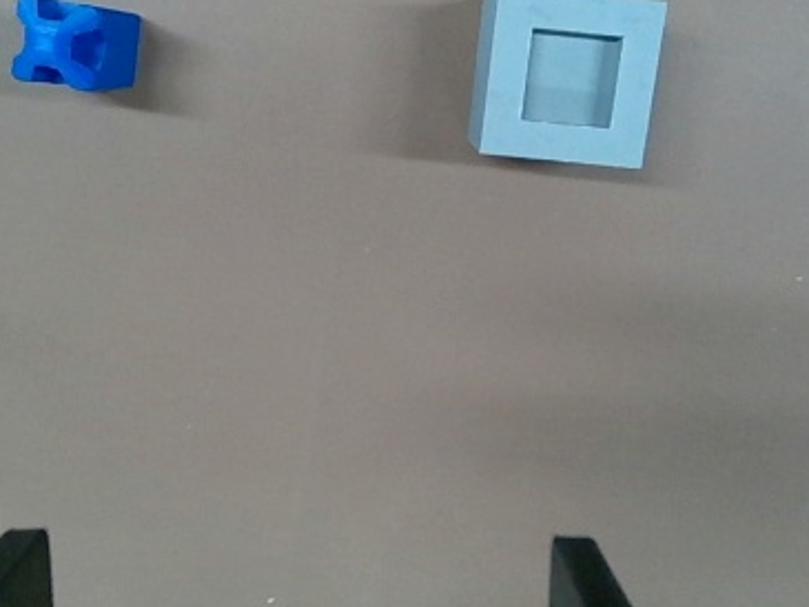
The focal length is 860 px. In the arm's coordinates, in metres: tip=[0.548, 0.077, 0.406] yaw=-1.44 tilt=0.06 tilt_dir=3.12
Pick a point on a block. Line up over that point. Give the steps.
Block: at (568, 60)
Spot straight below the gripper: (363, 203)
Error right in the image ≈ 0.116 m
Error up in the image ≈ 0.088 m
Image right, in the arm's axes = (cos(yaw), sin(yaw)) = (cos(-1.44), sin(-1.44)) = (0.130, -0.991)
Image up, in the arm's axes = (-sin(yaw), cos(yaw)) = (0.991, 0.130)
Move = error right * image right + error up * image up = 0.116 * (0.130, -0.991) + 0.088 * (0.991, 0.130) = (0.102, -0.104) m
Target = tip + move = (0.548, 0.077) + (0.102, -0.104) = (0.650, -0.027) m
Distance to move = sqrt(0.102^2 + (-0.104)^2) = 0.146 m
Already lined up (within 0.02 m)? 0.146 >= 0.02, so no
